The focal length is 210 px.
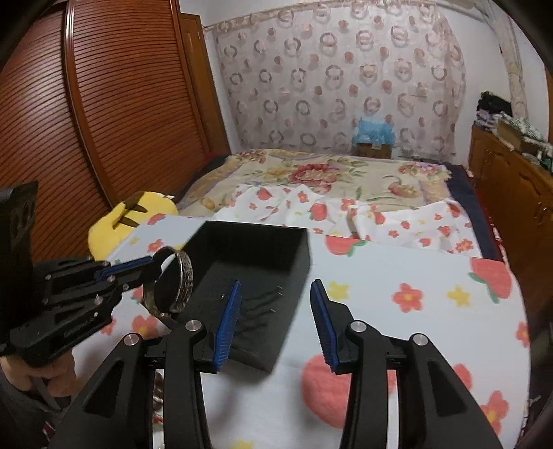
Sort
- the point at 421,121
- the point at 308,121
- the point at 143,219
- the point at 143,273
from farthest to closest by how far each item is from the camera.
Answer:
the point at 308,121 → the point at 421,121 → the point at 143,219 → the point at 143,273

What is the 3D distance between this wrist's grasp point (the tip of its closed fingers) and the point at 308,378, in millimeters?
90

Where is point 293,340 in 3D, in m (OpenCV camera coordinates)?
(0.016, 0.098, 0.177)

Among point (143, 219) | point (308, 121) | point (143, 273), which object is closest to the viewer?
point (143, 273)

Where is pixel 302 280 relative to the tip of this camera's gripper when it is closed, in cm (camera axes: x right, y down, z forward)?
(2.5, 0.9, 7.3)

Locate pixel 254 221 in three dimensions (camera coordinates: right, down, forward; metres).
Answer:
(-0.077, -0.040, 0.760)

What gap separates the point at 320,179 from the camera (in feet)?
3.389

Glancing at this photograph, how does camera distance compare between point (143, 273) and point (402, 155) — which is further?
point (402, 155)

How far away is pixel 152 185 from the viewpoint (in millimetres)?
918

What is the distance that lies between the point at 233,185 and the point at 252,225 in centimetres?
87.2

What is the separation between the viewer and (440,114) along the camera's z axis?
1.188 metres

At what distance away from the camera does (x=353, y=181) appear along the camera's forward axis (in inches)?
38.13

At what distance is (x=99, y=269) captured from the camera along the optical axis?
137 mm

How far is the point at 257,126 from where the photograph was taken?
202.0cm

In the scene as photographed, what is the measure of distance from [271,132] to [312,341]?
2.156 m

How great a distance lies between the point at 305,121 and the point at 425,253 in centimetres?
193.1

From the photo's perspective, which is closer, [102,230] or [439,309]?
[439,309]

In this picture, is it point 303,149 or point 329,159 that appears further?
point 303,149

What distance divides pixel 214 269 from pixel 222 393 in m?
0.154

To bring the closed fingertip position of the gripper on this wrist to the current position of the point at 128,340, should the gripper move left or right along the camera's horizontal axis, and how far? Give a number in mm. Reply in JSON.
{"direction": "left", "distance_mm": 59}

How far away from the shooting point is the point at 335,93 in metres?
1.529

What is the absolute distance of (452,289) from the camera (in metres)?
0.168

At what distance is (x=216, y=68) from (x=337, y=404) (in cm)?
249.2

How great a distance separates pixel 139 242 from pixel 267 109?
1952 mm

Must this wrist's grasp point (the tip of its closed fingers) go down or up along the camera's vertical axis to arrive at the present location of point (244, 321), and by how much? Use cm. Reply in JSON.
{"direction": "down", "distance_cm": 5.3}

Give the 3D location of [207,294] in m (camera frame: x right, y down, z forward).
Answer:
(-0.080, 0.071, 0.234)

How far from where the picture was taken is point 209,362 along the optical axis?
62mm
